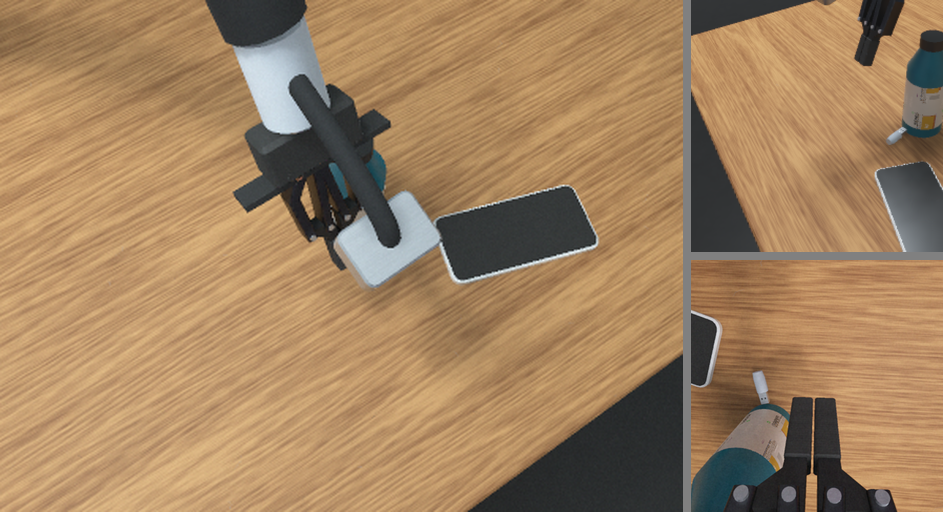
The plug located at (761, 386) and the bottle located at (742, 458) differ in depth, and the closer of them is the bottle.
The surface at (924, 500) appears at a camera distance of 24.4 cm.
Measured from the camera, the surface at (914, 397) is 20.9 cm away.
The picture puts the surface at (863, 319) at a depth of 19.0 cm.
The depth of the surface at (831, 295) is 18.5 cm.
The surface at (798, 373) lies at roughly 20.5 cm from the camera.
